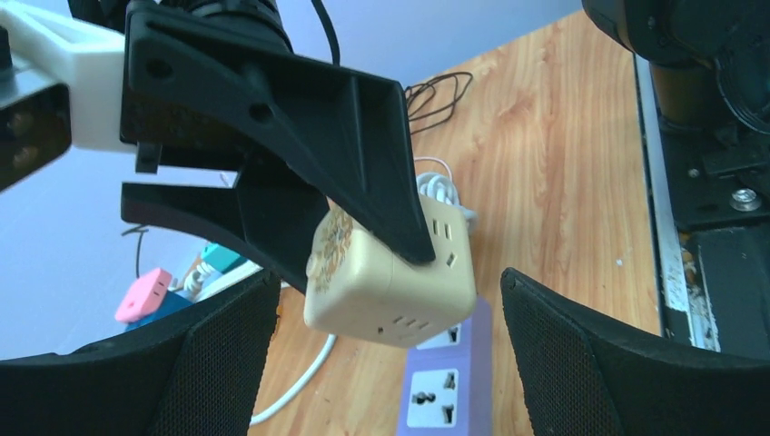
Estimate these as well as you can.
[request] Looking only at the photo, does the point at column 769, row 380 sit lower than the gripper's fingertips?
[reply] yep
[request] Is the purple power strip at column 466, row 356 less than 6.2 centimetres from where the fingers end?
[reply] nope
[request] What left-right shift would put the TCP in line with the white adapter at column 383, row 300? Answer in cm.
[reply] left by 0.2
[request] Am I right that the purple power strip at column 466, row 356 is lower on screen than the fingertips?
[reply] yep
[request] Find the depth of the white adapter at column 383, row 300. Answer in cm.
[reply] 14.6
